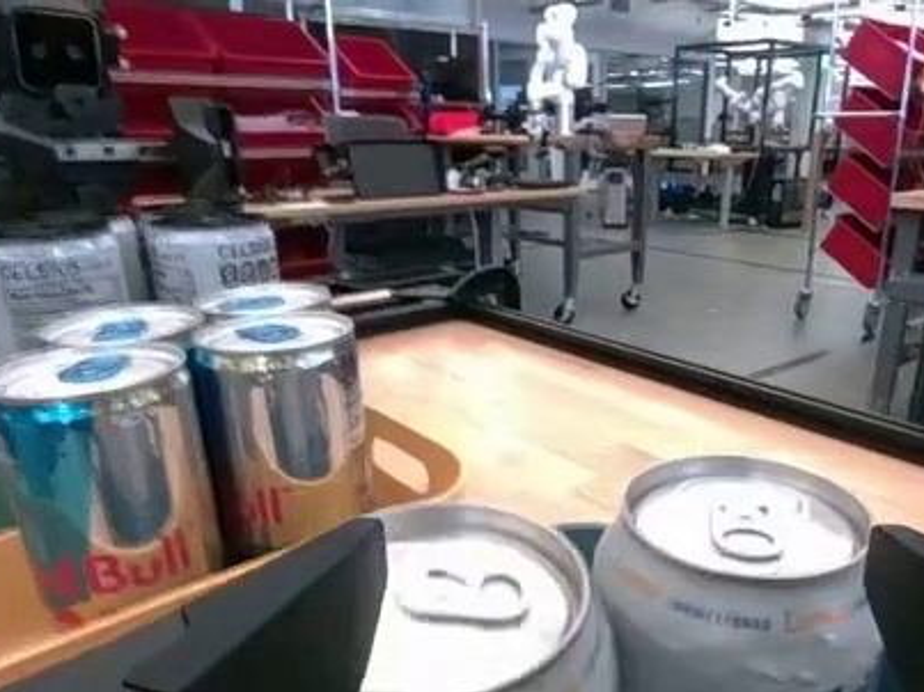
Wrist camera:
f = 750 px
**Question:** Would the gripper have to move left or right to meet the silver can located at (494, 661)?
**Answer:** left

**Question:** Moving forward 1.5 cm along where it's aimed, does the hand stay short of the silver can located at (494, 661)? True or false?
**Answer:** true

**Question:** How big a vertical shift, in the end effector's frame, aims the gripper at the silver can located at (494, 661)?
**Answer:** down by 4.4 cm

